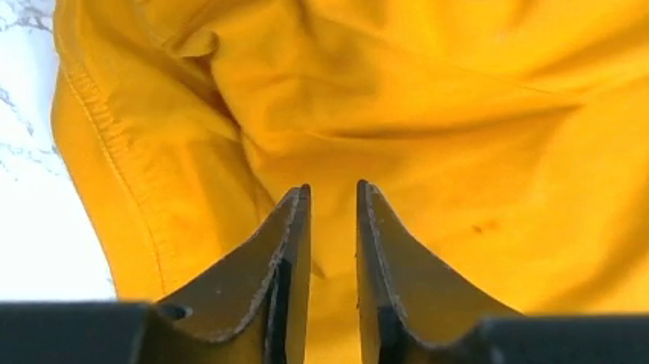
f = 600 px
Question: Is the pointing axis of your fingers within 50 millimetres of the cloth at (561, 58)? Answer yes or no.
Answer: No

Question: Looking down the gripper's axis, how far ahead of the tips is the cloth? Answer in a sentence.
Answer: The cloth lies ahead of the gripper tips, along the gripper axis, by 102 millimetres.

